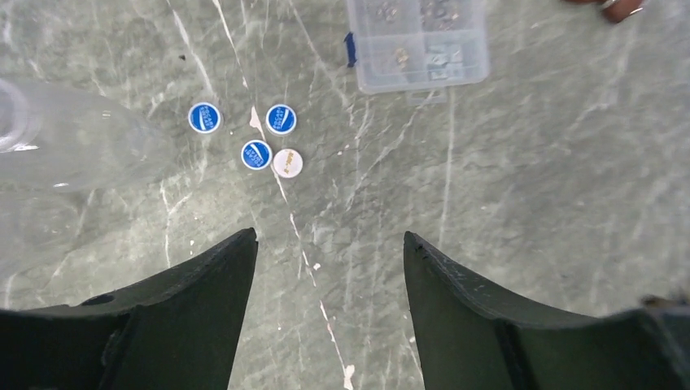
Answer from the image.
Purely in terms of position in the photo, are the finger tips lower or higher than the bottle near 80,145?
Lower.
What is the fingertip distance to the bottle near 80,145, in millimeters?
About 144 mm.
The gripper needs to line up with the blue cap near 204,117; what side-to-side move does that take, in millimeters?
126 mm left.
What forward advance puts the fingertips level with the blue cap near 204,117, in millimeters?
About 183 mm.
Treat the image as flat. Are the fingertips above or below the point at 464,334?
Above.
